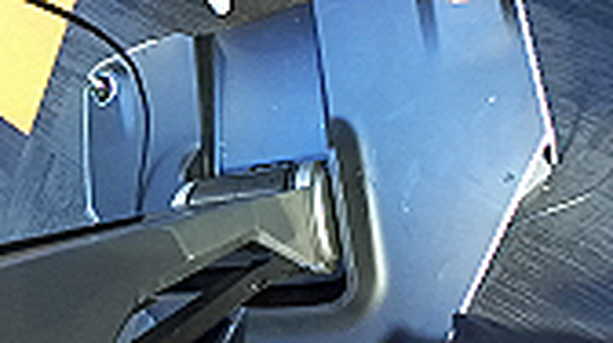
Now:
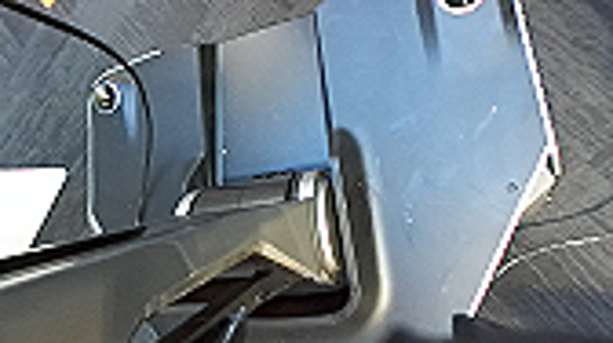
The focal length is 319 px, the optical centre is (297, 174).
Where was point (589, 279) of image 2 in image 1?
out of view
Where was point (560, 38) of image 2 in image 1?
out of view
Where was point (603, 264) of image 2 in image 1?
out of view
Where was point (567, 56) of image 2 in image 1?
out of view
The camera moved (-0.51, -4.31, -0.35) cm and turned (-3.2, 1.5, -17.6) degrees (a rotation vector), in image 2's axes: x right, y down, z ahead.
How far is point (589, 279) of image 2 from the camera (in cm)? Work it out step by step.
In image 1: out of view, so can't triangulate
Depth by eye ≈ 54.8 cm
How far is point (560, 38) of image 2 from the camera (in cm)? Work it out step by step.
In image 1: out of view, so can't triangulate
Depth by eye ≈ 55.6 cm
